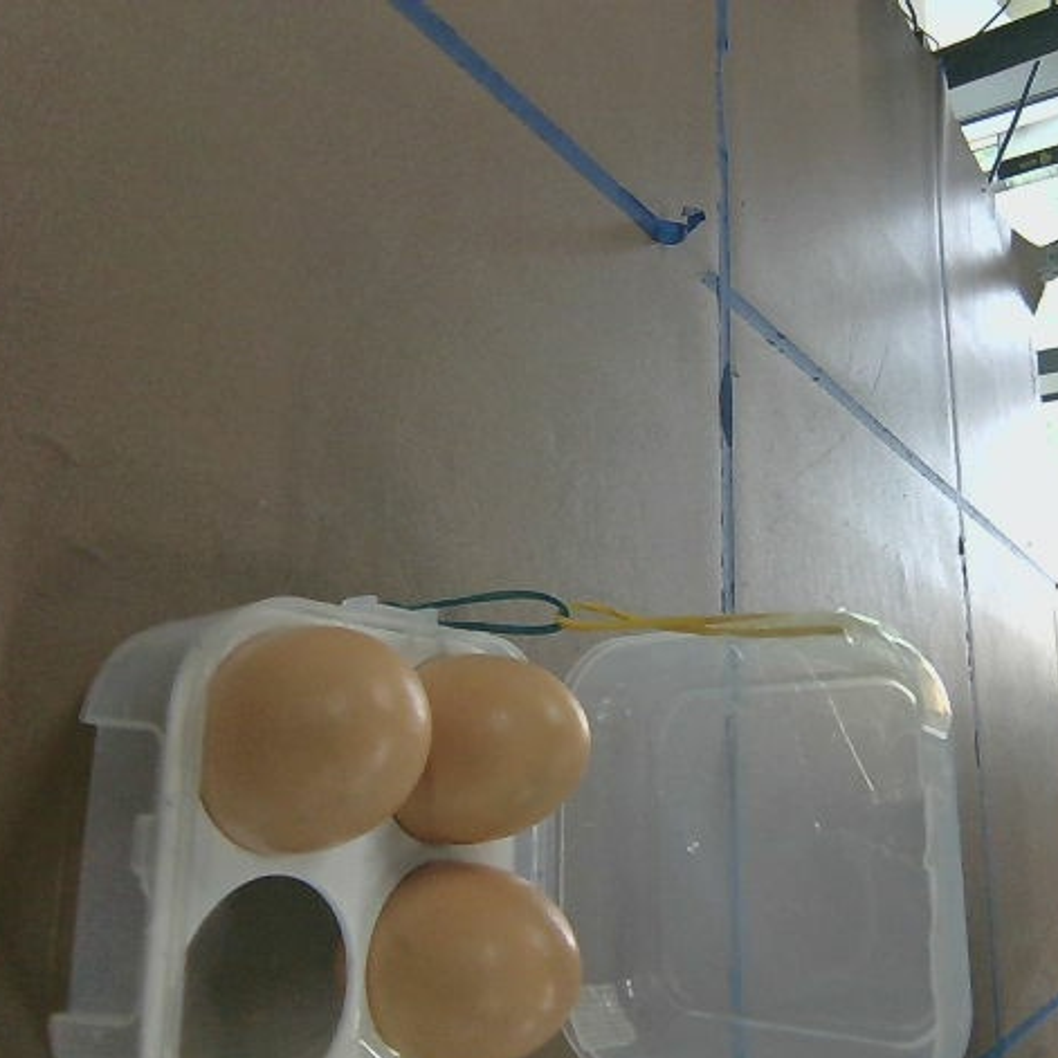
The distance from the camera to the egg at (320, 728) is 18.9 cm.
The true width of the egg at (320, 728) is 4.1 cm.
